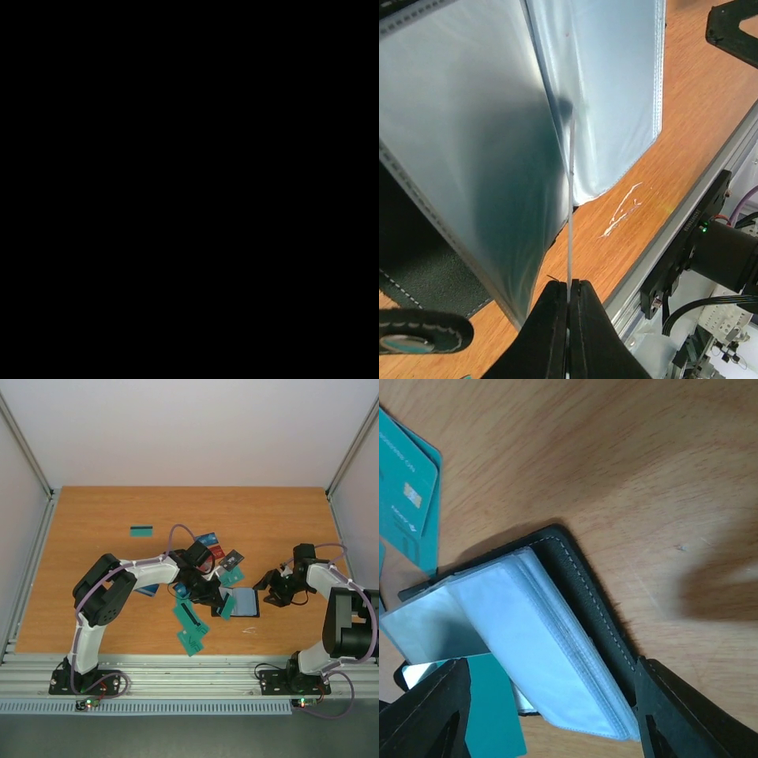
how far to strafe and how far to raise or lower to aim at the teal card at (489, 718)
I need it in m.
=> I'd say 0.035 m to the left and 0.082 m down.
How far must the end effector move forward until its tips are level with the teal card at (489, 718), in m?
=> Approximately 0.048 m.
